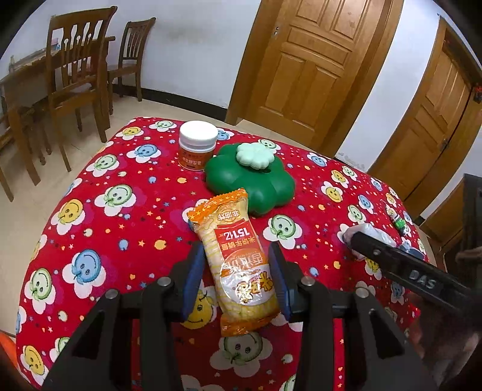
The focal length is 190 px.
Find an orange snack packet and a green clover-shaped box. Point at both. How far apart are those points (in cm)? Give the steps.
Orange snack packet: at (238, 256), depth ≈ 11.0 cm
Green clover-shaped box: at (250, 177), depth ≈ 17.0 cm
Difference across the image ≈ 5.6 cm
Depth difference = 17.0 - 11.0 = 6.0 cm
Total distance = √(difference across the image² + depth difference²) = √(5.6² + 6.0²) = 8.2 cm
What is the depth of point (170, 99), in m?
1.51
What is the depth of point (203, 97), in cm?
142.9
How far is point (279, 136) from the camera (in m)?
1.60
